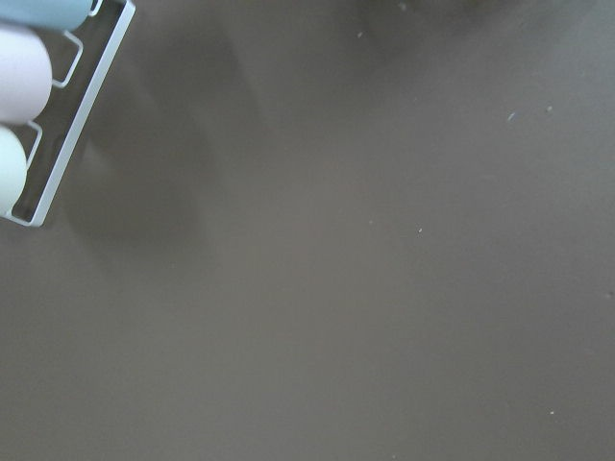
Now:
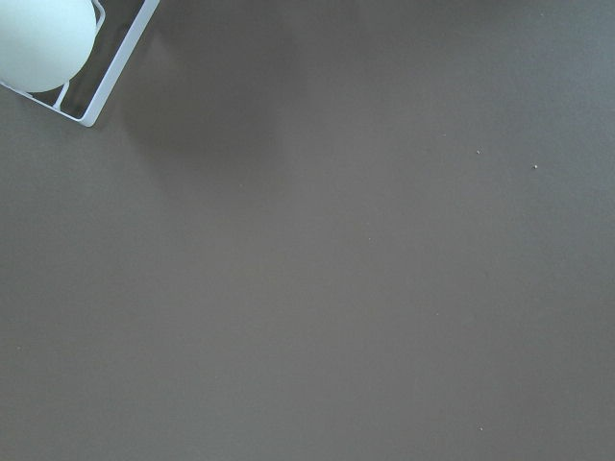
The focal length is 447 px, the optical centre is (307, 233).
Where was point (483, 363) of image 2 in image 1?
[390, 403]
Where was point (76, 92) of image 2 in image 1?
[24, 198]
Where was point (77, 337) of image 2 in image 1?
[44, 410]
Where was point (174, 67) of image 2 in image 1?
[107, 169]
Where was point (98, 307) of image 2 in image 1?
[60, 383]
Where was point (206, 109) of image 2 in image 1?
[137, 203]
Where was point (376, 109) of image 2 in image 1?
[282, 192]
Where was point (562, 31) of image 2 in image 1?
[435, 109]
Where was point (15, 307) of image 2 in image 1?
out of view
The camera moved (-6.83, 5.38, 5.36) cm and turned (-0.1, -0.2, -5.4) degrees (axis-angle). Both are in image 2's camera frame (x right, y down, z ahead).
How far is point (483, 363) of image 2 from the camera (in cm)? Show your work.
Match in image 1: (390, 403)
Lens distortion: small
With the camera's turn undone = (390, 403) rotated by (0.1, 0.2, 5.4) degrees = (375, 409)
Shift in x = 375 − 483 = -108 px
Pixels from centre = 375 − 307 = 68 px
Depth = (focal length × move right − pixels from centre × move ahead) / shift = (447 × (-6.83) − 68 × 5.36) / (-108) = (-3053.01 − 364.48) / (-108) = -3417.49 / (-108) = 31.6 cm
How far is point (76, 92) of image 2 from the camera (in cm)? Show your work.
Match in image 1: (24, 198)
Lens distortion: small
With the camera's turn undone = (24, 198) rotated by (0.1, 0.2, 5.4) degrees = (31, 171)
Shift in y = 171 − 92 = 79 px
Pixels from centre = 171 − 233 = -62 px
Depth = (focal length × move down − pixels from centre × move ahead) / shift = (447 × 5.38 − (-62) × 5.36) / 79 = (2404.86 − (-332.32)) / 79 = 2737.18 / 79 = 34.6 cm
